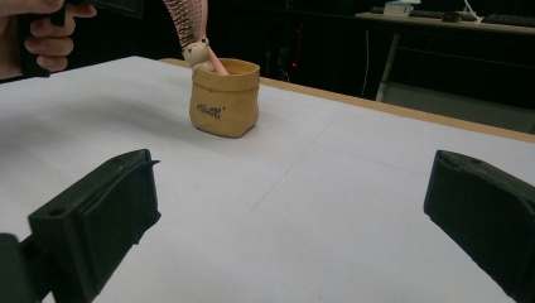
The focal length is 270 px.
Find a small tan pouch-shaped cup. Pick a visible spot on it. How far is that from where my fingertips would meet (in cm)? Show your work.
Where the fingertips would meet: pixel (288, 172), depth: about 11.2 cm
Small tan pouch-shaped cup: pixel (223, 104), depth: about 30.1 cm
Ahead = object depth - fingertip depth = 30.1 - 11.2 = 18.9 cm
Right of the fingertips: about -5.6 cm
Down from the fingertips: about -6.1 cm
Total distance = sqrt(ahead^2 + right^2 + down^2) = sqrt(18.9^2 + (-5.6)^2 + (-6.1)^2) = 20.6 cm
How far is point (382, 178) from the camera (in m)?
0.27
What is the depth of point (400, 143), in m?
0.33
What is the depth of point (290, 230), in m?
0.21
